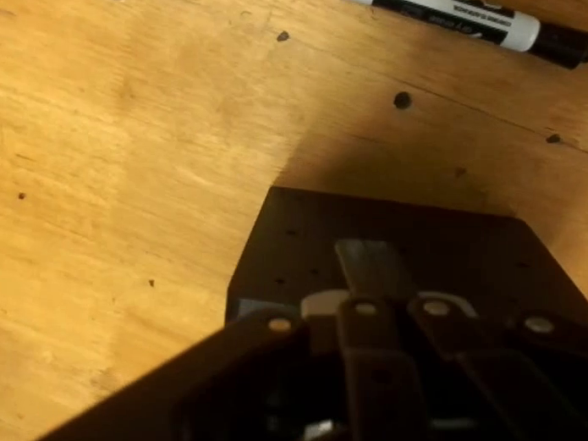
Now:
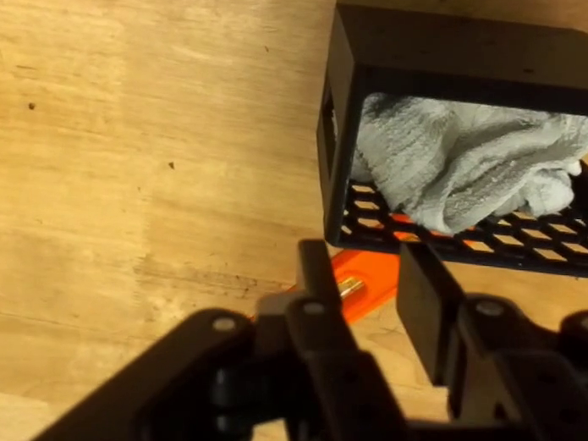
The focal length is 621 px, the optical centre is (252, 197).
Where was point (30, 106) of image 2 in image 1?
[20, 195]
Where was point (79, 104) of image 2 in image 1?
[70, 203]
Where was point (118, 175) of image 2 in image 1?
[94, 282]
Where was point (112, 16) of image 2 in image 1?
[121, 125]
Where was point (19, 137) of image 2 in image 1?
[2, 224]
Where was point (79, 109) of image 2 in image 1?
[69, 208]
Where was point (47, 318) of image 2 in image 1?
out of view
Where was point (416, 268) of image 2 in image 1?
on the gripper
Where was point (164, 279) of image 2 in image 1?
hidden
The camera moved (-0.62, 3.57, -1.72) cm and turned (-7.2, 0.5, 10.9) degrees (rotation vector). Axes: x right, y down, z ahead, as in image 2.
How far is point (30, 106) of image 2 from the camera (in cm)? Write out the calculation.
Match in image 1: (20, 195)
Lens distortion: small
With the camera's turn undone = (20, 195) rotated by (7.2, -0.5, -10.9) degrees = (9, 162)
Shift in y = 162 − 106 = 56 px
Pixels from centre = 162 − 197 = -35 px
Depth = (focal length × move down − pixels from centre × move ahead) / shift = (621 × 3.57 − (-35) × (-1.72)) / 56 = (2216.97 − 60.2) / 56 = 2156.77 / 56 = 38.5 cm
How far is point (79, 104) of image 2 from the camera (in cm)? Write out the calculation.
Match in image 1: (70, 203)
Lens distortion: small
With the camera's turn undone = (70, 203) rotated by (7.2, -0.5, -10.9) degrees = (61, 160)
Shift in y = 160 − 104 = 56 px
Pixels from centre = 160 − 197 = -37 px
Depth = (focal length × move down − pixels from centre × move ahead) / shift = (621 × 3.57 − (-37) × (-1.72)) / 56 = (2216.97 − 63.64) / 56 = 2153.33 / 56 = 38.5 cm
